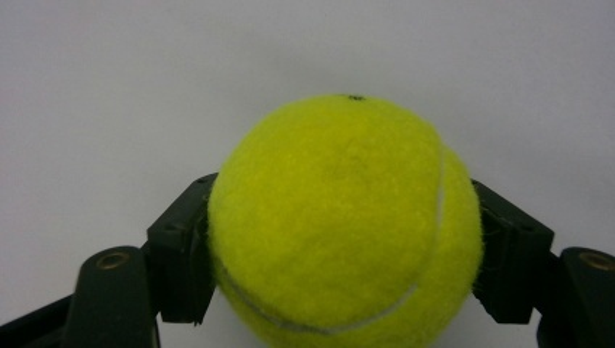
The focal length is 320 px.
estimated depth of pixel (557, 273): 6.5 cm
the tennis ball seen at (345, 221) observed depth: 5.9 cm
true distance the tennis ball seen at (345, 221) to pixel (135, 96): 12.4 cm
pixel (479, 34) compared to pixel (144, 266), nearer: pixel (144, 266)
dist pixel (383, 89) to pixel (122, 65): 12.0 cm
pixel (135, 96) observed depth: 14.0 cm
